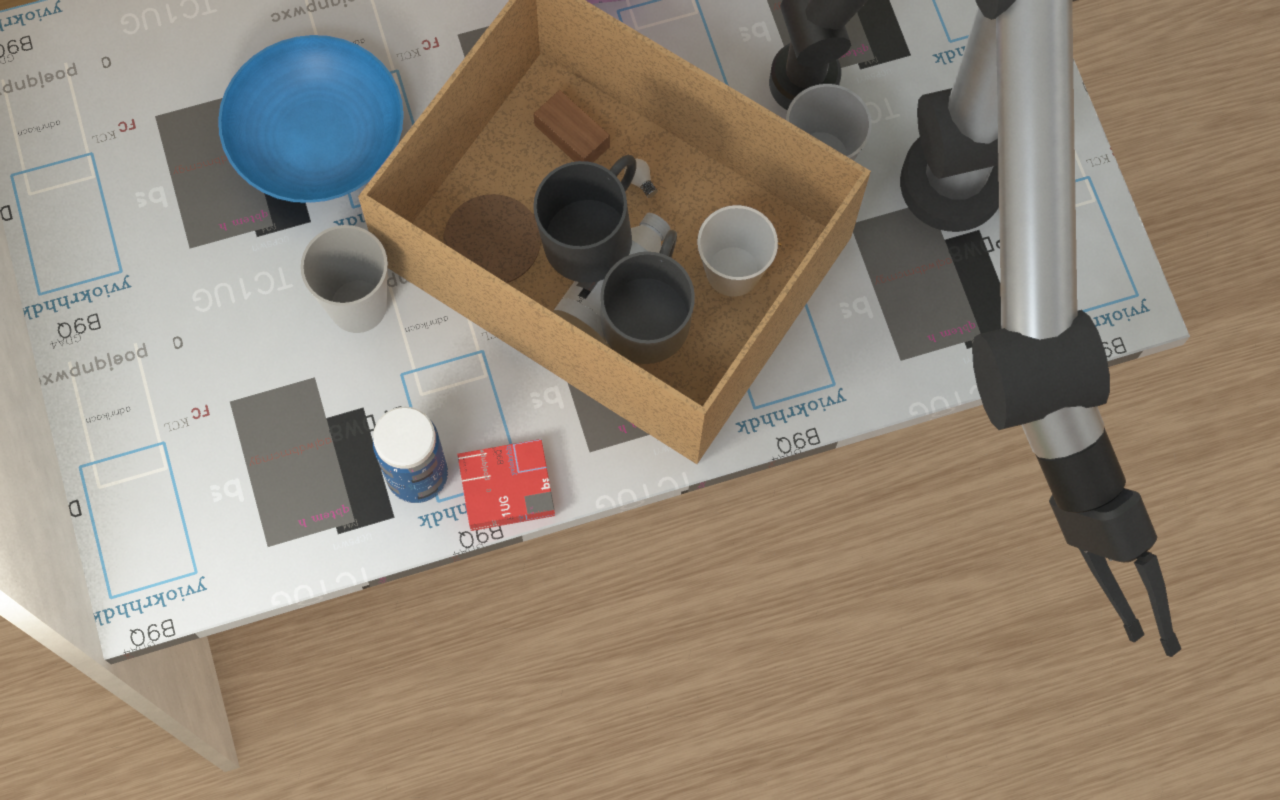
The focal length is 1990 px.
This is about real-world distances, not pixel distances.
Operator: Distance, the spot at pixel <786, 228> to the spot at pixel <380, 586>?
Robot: 0.92 m.
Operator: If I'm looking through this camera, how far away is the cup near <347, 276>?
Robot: 2.07 m.
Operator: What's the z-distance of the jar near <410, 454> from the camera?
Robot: 1.89 m.
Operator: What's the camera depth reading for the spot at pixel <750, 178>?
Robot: 2.12 m.
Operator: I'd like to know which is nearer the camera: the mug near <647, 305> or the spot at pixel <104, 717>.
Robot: The mug near <647, 305>.
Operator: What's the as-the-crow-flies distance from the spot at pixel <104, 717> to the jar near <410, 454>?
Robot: 1.01 m.
